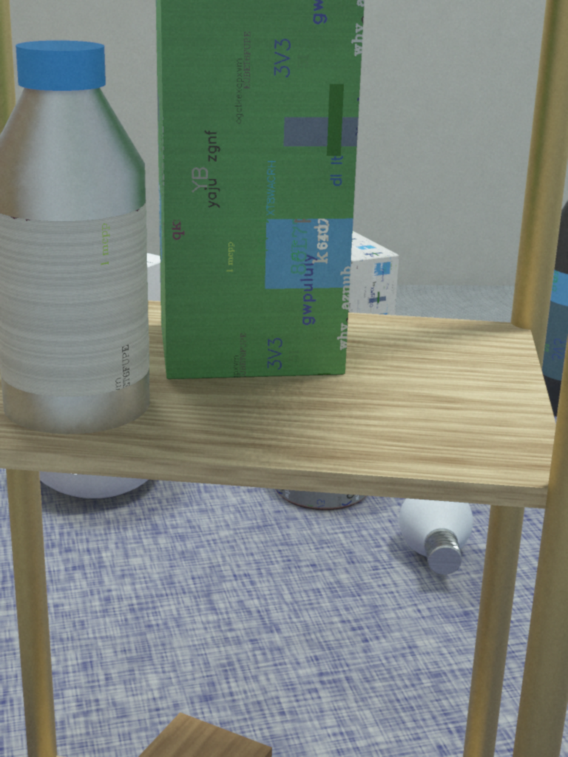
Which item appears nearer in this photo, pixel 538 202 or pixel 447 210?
pixel 538 202

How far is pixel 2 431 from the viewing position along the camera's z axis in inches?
16.50

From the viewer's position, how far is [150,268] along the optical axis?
3.313 feet

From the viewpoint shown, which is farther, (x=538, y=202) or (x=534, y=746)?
(x=538, y=202)

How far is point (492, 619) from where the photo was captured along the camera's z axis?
0.60 meters

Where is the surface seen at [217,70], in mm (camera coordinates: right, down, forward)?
(-24, -114, 422)

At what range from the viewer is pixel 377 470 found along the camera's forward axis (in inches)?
15.68

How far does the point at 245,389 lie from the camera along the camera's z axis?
46.0cm

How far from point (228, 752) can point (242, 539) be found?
0.33 meters

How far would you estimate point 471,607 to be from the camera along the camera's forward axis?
33.22 inches

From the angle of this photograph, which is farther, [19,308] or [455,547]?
[455,547]

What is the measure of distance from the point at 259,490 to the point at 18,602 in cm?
39.5

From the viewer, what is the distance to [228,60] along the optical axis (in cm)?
42.1

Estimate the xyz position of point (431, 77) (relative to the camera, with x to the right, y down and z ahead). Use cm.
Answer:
(52.2, -106.5, 403.8)

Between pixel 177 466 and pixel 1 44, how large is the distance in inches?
9.07

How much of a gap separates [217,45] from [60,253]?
9.8cm

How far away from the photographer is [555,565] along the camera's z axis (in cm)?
39.2
